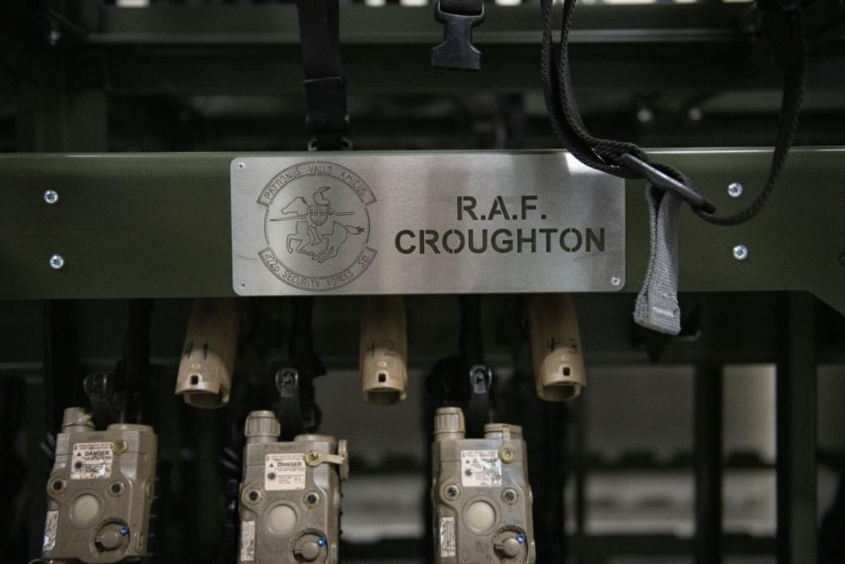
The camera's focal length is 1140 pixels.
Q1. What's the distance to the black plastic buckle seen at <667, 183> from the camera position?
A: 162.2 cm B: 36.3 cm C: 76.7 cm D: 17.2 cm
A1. C: 76.7 cm

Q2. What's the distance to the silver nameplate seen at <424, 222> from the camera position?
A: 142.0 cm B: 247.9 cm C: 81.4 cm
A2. C: 81.4 cm

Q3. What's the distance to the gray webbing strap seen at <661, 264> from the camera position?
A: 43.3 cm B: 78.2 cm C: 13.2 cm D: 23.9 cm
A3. B: 78.2 cm

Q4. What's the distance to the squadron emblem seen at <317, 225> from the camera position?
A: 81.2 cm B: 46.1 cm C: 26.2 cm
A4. A: 81.2 cm

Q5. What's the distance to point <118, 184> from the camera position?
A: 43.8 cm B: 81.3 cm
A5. B: 81.3 cm

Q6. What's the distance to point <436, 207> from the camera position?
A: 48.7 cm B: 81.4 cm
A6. B: 81.4 cm

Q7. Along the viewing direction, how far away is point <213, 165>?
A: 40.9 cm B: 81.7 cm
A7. B: 81.7 cm

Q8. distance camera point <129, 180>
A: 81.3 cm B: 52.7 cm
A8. A: 81.3 cm

